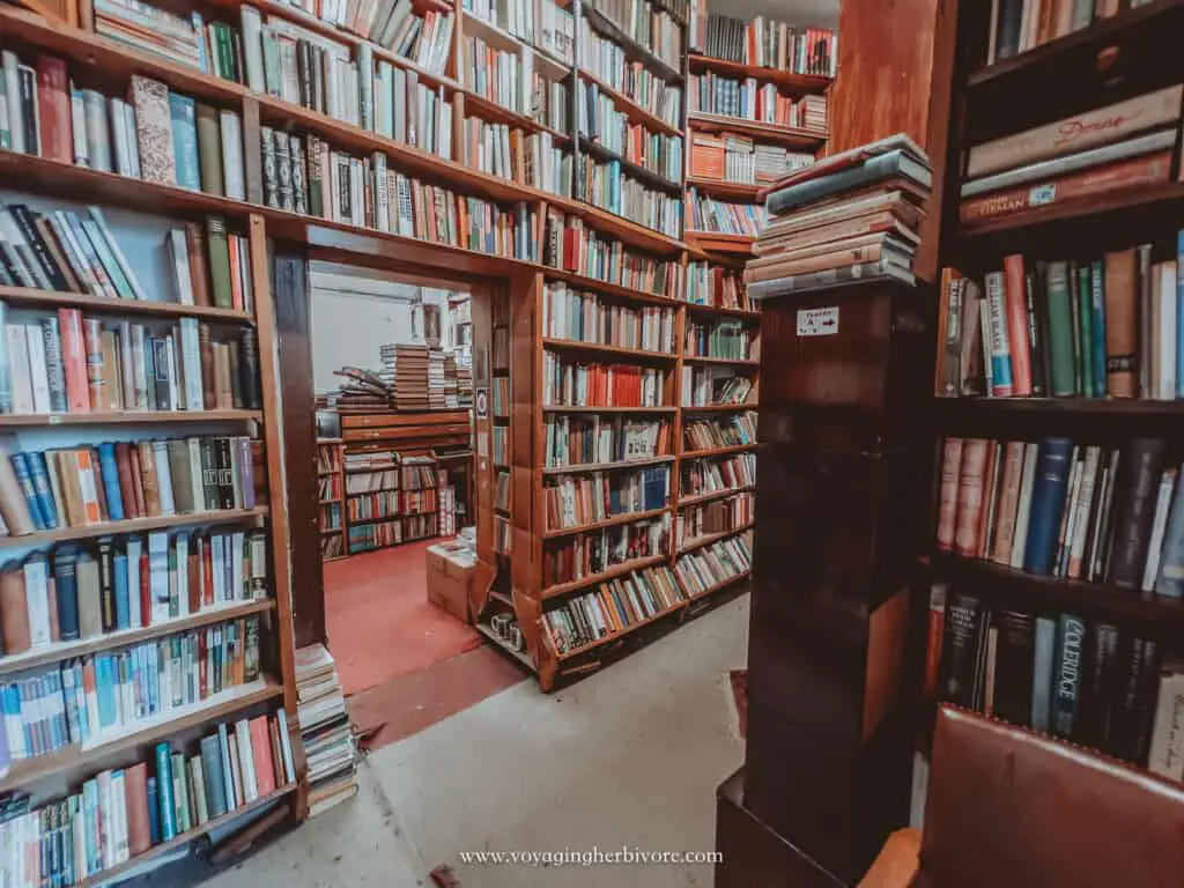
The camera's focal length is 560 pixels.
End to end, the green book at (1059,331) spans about 20.3cm.
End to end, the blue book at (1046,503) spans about 21.0cm.
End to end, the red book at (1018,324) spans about 22.1cm.
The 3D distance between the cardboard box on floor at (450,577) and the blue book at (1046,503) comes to 222.3cm.
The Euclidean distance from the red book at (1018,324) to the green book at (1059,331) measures 5.4cm.
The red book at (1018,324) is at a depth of 86.5cm.
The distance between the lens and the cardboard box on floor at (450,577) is 254.9cm.
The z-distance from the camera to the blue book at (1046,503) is 86.2cm.
